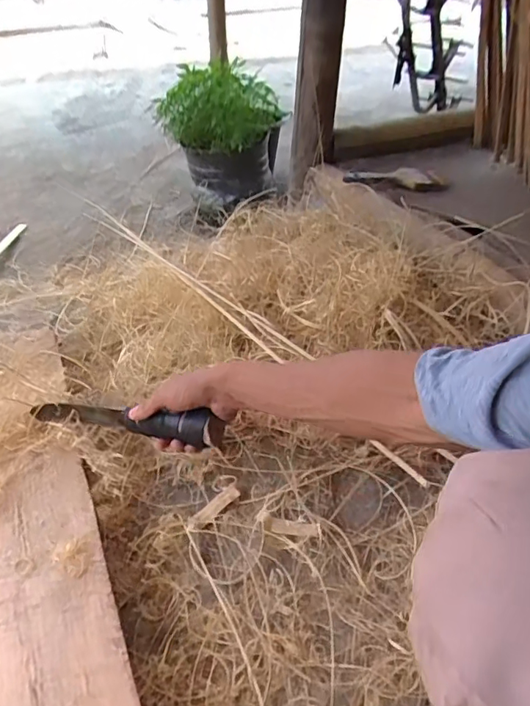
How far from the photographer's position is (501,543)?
180 millimetres

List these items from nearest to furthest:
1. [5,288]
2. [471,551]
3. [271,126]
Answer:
[471,551] → [5,288] → [271,126]

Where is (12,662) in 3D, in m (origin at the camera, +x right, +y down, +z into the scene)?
(-0.242, 0.297, 0.503)

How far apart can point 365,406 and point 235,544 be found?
1.059ft

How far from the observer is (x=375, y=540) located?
26.74 inches

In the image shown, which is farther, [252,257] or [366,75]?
[366,75]

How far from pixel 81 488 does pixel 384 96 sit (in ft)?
7.909

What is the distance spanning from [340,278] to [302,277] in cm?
11.3

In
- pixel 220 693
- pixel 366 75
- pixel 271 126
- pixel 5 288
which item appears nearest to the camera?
pixel 220 693

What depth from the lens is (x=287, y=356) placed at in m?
0.816

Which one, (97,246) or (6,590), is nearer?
(6,590)

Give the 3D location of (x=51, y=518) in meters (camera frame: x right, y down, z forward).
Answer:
(-0.254, 0.197, 0.626)

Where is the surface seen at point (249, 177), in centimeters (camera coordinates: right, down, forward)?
(-4.0, -46.3, 138.7)

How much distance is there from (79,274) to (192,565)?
76.3cm

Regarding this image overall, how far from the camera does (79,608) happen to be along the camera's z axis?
0.544m

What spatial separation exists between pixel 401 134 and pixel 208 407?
1042 mm

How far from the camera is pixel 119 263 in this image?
1287 millimetres

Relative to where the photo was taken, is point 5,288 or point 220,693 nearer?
point 220,693

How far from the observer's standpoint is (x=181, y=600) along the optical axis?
620mm

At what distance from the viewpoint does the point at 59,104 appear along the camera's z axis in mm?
2275

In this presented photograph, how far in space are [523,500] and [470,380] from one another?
6.39 inches

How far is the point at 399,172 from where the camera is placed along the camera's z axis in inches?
44.13

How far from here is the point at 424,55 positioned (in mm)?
1243
